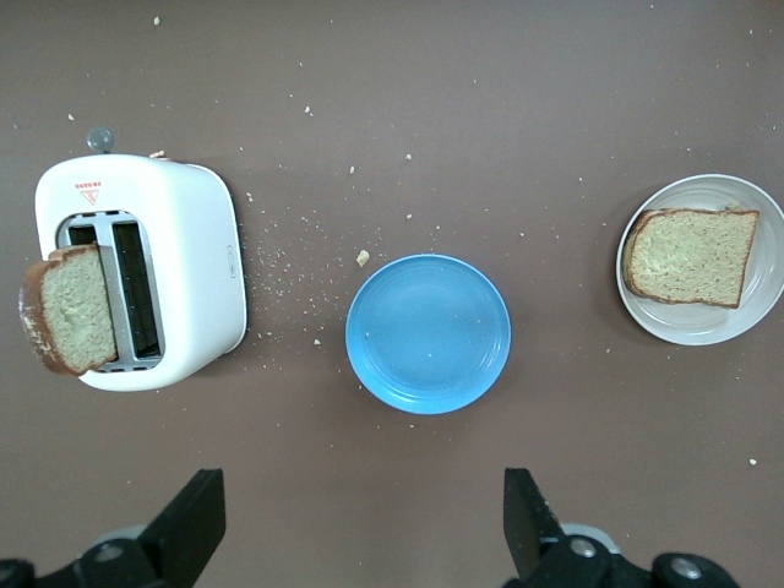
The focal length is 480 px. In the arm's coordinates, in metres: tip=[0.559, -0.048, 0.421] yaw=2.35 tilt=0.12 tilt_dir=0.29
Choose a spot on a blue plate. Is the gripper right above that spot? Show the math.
Blue plate: at (429, 330)
Where the gripper would land: (407, 282)
Offset right in the picture: about 0.027 m
Offset up in the picture: about -0.060 m
Picture right, in the arm's axes = (cos(yaw), sin(yaw)) = (cos(2.35), sin(2.35)) = (-0.703, 0.711)
Picture up, in the arm's axes = (-sin(yaw), cos(yaw)) = (-0.711, -0.703)
Move = offset right * picture right + offset up * picture up = 0.027 * (-0.703, 0.711) + (-0.060) * (-0.711, -0.703) = (0.024, 0.061) m
New position = tip + move = (0.559, -0.048) + (0.024, 0.061) = (0.583, 0.013) m
Distance to move = sqrt(0.024^2 + 0.061^2) = 0.066 m
Lined up (within 0.02 m)? 0.066 >= 0.02, so no
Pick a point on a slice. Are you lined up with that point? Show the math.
Slice: at (64, 303)
Where the gripper would land: (407, 282)
Offset right in the picture: about -0.278 m
Offset up in the picture: about 0.020 m (measured parallel to the ground, though from here the point appears below the landing spot)
Picture right, in the arm's axes = (cos(yaw), sin(yaw)) = (cos(2.35), sin(2.35)) = (-0.703, 0.711)
Picture up, in the arm's axes = (-sin(yaw), cos(yaw)) = (-0.711, -0.703)
Move = offset right * picture right + offset up * picture up = -0.278 * (-0.703, 0.711) + 0.020 * (-0.711, -0.703) = (0.181, -0.212) m
New position = tip + move = (0.559, -0.048) + (0.181, -0.212) = (0.740, -0.260) m
Distance to move = sqrt(0.181^2 + (-0.212)^2) = 0.279 m
Lined up (within 0.02 m)? 0.279 >= 0.02, so no
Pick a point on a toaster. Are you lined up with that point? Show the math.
Toaster: at (156, 214)
Where the gripper would land: (407, 282)
Offset right in the picture: about -0.219 m
Offset up in the picture: about 0.090 m
Picture right, in the arm's axes = (cos(yaw), sin(yaw)) = (cos(2.35), sin(2.35)) = (-0.703, 0.711)
Picture up, in the arm's axes = (-sin(yaw), cos(yaw)) = (-0.711, -0.703)
Move = offset right * picture right + offset up * picture up = -0.219 * (-0.703, 0.711) + 0.090 * (-0.711, -0.703) = (0.090, -0.219) m
New position = tip + move = (0.559, -0.048) + (0.090, -0.219) = (0.649, -0.267) m
Distance to move = sqrt(0.090^2 + (-0.219)^2) = 0.237 m
Lined up (within 0.02 m)? 0.237 >= 0.02, so no
